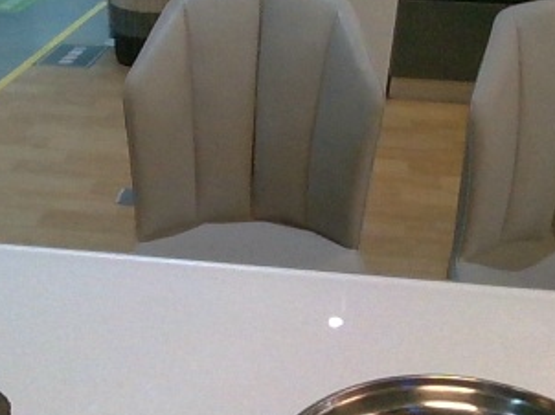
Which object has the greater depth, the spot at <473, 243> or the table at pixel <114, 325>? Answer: The spot at <473, 243>
